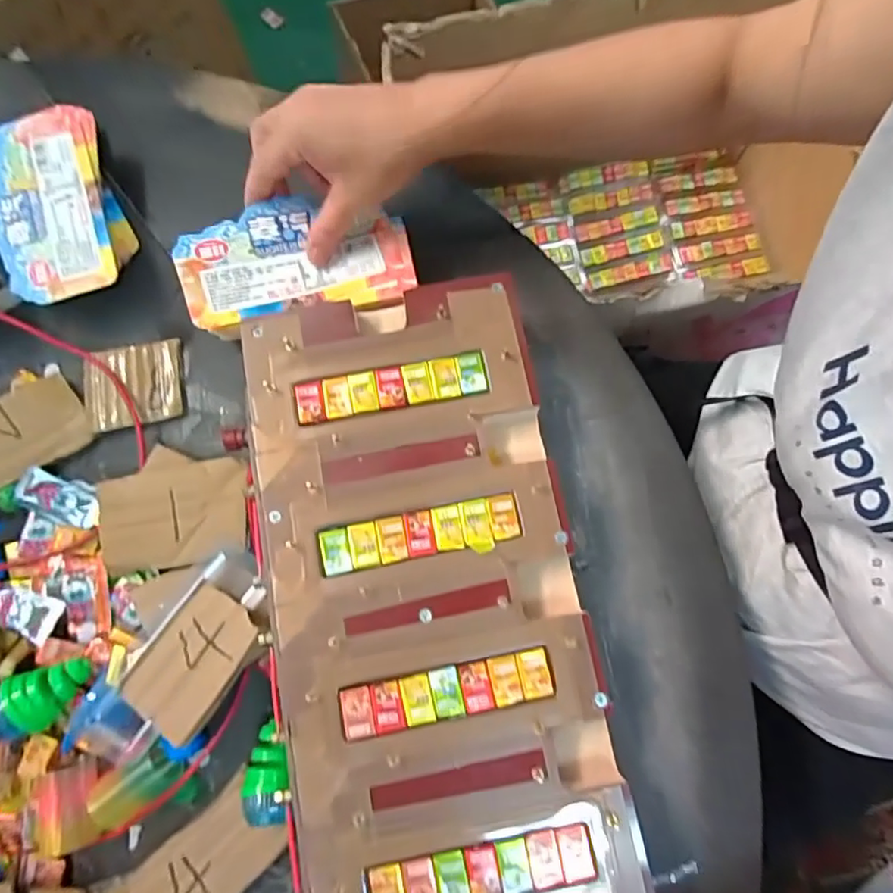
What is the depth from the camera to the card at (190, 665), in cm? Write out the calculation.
Edges: (242, 606), (143, 718)
Actual size across the view ~ 9.1 cm
Size in pixels = sqrt((242 - 143)**2 + (718 - 606)**2) = 149 px
Focal length ~ 560 px
Depth = focal length * actual size / size in pixels = 560 * 9.1 / 149 = 34.2 cm
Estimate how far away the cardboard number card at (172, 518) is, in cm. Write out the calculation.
Edges: (99, 510), (245, 510)
Actual size across the view ~ 9.8 cm
Size in pixels = 245 - 99 = 146 px
Depth = focal length * actual size / size in pixels = 560 * 9.8 / 146 = 37.6 cm
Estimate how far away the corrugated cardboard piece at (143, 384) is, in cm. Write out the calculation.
Edges: (82, 386), (184, 386)
Actual size across the view ~ 7.4 cm
Size in pixels = 184 - 82 = 102 px
Depth = focal length * actual size / size in pixels = 560 * 7.4 / 102 = 40.6 cm
